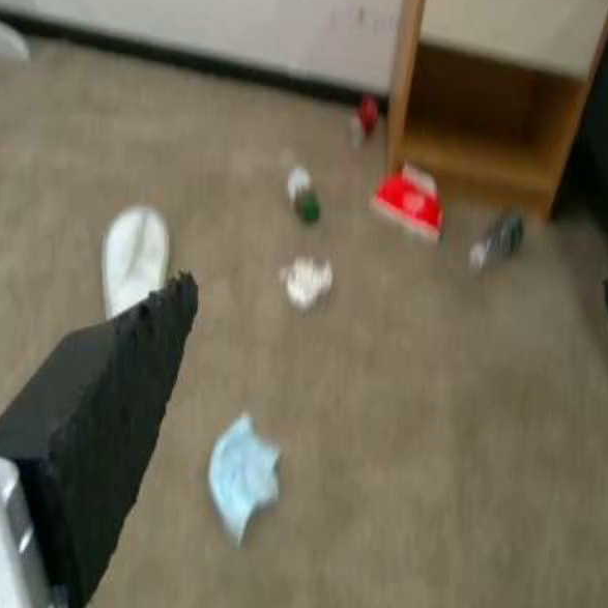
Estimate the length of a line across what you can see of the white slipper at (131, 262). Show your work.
Physical size ≈ 10.5 cm
Opposite edges: (102, 262), (167, 262)
Apparent size = 167 − 102 = 65 px
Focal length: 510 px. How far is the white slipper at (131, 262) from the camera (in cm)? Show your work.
Distance from the camera = focal length × physical size / apparent size = 510 × 10.5 / 65 = 82.4 cm
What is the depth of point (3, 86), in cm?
118.3
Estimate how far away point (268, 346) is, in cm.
82.7
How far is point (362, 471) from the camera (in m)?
0.714
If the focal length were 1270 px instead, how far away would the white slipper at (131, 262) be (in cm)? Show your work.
Distance from the camera = focal length × physical size / apparent size = 1270 × 10.5 / 65 = 205.2 cm
